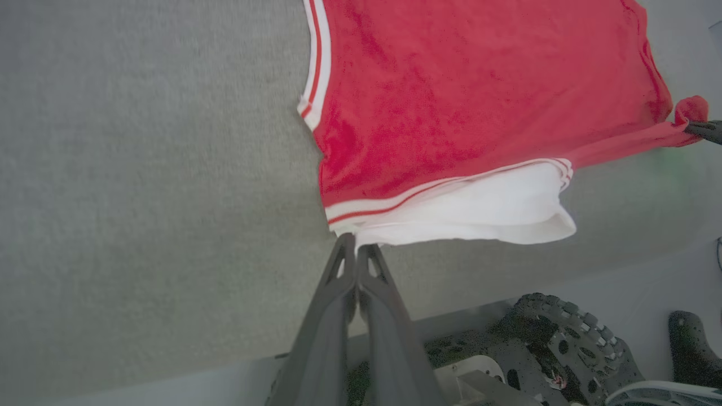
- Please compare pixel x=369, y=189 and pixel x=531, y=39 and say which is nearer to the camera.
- pixel x=369, y=189
